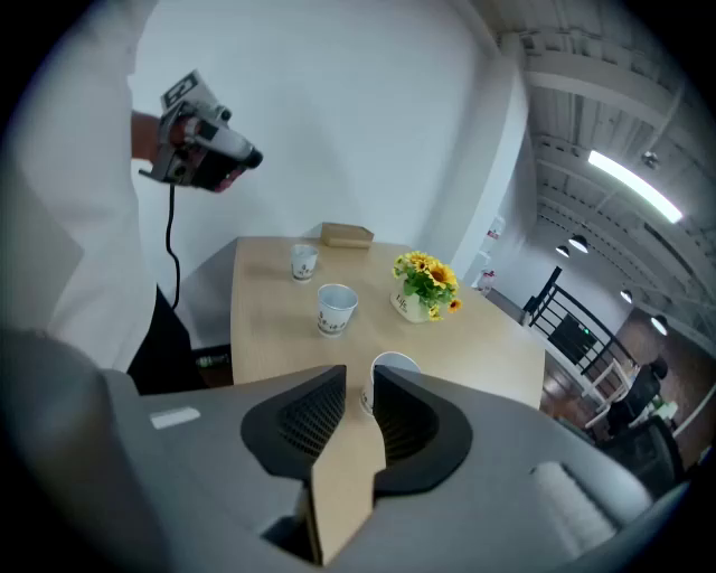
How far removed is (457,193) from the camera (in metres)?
1.040

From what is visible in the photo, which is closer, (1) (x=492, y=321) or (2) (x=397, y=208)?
(1) (x=492, y=321)

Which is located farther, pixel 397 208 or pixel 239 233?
pixel 397 208

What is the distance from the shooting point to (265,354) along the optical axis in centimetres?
25.2

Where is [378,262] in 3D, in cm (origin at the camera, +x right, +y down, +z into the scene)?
(7.9, -9.2, 72.4)

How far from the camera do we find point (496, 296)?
3.035 meters

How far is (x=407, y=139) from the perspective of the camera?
71.3cm

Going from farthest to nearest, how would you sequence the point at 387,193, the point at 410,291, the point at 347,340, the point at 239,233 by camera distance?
the point at 387,193
the point at 239,233
the point at 410,291
the point at 347,340

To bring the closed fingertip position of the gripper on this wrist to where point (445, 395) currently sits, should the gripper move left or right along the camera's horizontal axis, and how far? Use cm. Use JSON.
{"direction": "right", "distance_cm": 4.5}

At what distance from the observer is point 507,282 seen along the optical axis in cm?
330.3

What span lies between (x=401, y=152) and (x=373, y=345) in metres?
0.930

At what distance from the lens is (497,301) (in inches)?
109.66

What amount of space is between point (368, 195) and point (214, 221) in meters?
0.705

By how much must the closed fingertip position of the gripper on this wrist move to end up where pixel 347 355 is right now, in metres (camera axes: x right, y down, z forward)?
(-0.017, 0.081, 0.194)

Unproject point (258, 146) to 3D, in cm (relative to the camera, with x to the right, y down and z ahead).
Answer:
(-36.5, -49.5, 45.3)

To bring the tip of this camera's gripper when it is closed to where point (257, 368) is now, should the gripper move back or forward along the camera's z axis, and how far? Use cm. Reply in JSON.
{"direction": "forward", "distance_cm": 12.0}

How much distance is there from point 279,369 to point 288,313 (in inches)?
5.15

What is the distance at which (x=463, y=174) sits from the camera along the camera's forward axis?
970 mm

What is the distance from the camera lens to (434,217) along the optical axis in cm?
117.3

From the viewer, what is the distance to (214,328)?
723 millimetres

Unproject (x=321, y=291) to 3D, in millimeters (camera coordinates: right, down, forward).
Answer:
(-73, 15, 313)

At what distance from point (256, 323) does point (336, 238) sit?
1.689 feet

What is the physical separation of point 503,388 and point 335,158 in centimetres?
97.0

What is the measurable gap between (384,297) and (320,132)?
0.679 metres

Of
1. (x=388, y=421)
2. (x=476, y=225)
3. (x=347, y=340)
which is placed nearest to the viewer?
(x=388, y=421)

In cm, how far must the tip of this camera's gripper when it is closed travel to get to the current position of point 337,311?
17.6

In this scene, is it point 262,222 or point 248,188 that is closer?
point 248,188
